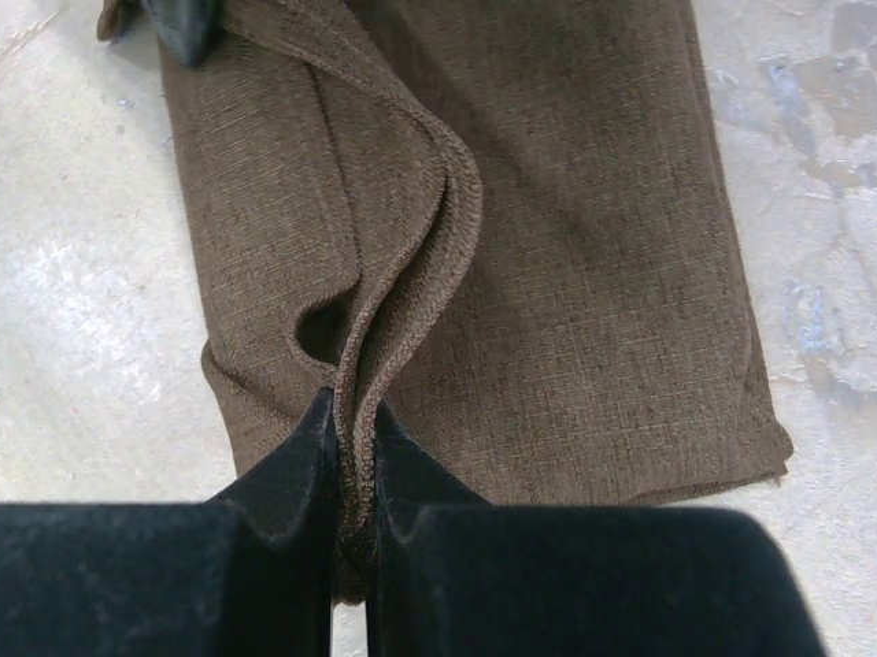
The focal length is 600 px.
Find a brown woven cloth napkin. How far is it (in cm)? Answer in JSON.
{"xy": [381, 225], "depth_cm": 17.7}
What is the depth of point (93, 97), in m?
0.20
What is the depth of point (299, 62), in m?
0.18
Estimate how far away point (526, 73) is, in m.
0.18
